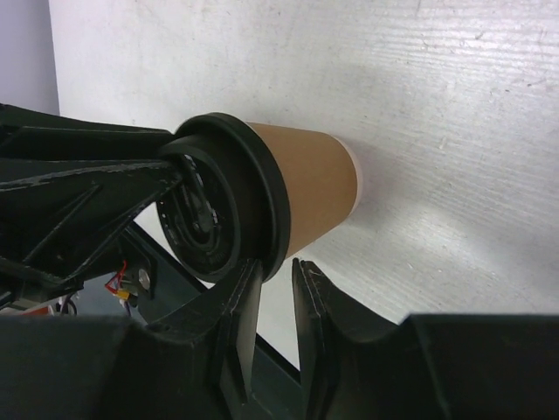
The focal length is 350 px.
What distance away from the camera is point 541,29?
0.477 ft

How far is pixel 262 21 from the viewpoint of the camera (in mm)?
250

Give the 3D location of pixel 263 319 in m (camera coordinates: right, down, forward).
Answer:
(-0.013, 0.103, 0.320)

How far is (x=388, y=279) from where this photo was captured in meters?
0.22

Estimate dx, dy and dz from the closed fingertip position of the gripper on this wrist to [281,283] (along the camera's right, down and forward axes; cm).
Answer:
(0.6, 4.4, 14.2)

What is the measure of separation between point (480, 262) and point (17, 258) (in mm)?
224

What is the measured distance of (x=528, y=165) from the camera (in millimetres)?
157

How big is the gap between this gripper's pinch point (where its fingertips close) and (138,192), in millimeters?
69

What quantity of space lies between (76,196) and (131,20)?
0.32m

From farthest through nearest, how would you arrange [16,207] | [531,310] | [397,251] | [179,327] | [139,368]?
[397,251], [531,310], [16,207], [179,327], [139,368]

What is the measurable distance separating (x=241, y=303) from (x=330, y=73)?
0.571 feet

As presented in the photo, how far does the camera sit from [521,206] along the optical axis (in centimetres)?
16.2

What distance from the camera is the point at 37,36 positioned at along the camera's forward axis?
0.57 metres

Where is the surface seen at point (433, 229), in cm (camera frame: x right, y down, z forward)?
(8.8, 1.2, 19.3)

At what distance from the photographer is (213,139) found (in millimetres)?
148

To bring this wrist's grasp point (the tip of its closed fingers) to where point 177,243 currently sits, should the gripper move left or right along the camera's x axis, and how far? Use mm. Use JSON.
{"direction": "left", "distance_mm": 48}

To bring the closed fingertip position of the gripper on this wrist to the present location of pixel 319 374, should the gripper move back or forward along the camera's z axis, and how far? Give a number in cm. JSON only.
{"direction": "back", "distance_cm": 7.8}

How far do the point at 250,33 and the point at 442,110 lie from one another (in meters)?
0.16

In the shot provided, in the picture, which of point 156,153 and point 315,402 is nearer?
point 315,402

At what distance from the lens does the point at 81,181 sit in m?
0.15

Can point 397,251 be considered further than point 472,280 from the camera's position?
Yes

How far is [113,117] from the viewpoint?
0.46 meters

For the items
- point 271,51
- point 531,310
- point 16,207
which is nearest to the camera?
point 16,207

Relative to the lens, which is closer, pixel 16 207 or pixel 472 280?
pixel 16 207

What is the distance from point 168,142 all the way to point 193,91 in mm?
172

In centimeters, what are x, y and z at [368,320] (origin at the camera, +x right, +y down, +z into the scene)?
(2.1, 2.6, 8.0)

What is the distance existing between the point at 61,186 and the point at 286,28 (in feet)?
0.58
